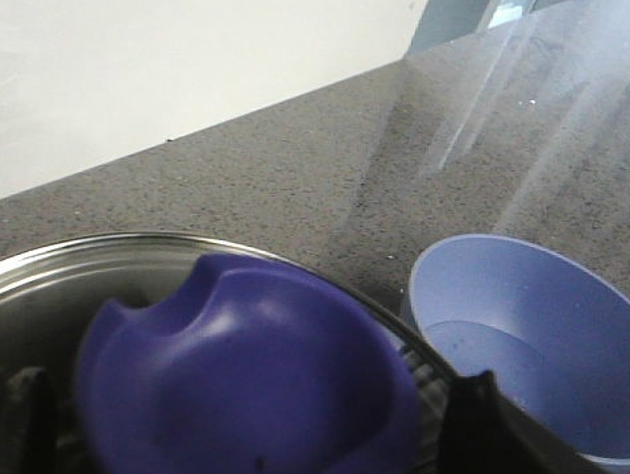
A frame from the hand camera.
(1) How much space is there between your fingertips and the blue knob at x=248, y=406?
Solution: 0.3 centimetres
